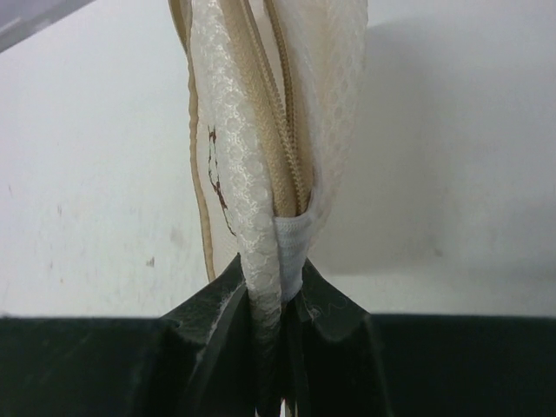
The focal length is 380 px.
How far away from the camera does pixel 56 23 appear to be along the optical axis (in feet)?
1.445

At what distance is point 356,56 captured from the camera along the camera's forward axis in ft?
0.363

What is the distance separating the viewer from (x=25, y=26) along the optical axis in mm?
494

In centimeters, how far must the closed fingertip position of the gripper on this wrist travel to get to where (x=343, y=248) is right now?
10.7

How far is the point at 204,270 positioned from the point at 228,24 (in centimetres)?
24.4

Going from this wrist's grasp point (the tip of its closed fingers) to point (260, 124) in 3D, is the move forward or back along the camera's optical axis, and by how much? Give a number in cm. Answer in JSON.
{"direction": "back", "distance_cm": 6.7}

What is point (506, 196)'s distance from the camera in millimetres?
201

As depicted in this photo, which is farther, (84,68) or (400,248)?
(84,68)

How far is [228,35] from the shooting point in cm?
8.3

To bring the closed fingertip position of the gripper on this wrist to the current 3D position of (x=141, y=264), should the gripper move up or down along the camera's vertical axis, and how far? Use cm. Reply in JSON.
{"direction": "down", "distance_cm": 3.3}

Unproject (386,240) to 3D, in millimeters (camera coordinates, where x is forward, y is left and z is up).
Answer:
(232, -66, -19)

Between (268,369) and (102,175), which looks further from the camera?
(102,175)

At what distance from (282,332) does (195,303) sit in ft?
0.074

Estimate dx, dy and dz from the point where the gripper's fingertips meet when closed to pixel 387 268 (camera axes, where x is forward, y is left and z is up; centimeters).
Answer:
(8.2, -6.9, -1.8)

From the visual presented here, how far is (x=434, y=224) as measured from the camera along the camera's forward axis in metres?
0.218

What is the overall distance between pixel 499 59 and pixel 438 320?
0.733 ft

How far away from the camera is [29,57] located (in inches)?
18.42

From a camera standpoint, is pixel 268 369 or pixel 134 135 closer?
pixel 268 369

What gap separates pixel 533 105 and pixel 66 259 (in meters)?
0.429

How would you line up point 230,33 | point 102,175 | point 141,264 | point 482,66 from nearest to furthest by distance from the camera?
point 230,33 → point 482,66 → point 141,264 → point 102,175

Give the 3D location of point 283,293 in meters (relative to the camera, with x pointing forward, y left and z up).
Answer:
(0.090, -0.001, -0.020)

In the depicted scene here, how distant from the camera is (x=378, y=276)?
0.233 meters

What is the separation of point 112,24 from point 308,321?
415 millimetres

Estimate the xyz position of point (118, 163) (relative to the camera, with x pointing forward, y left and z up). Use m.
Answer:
(0.366, 0.155, 0.044)

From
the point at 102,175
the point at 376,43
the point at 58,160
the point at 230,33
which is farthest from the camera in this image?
the point at 58,160

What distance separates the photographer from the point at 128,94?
365 mm

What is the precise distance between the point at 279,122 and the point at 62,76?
44.1 centimetres
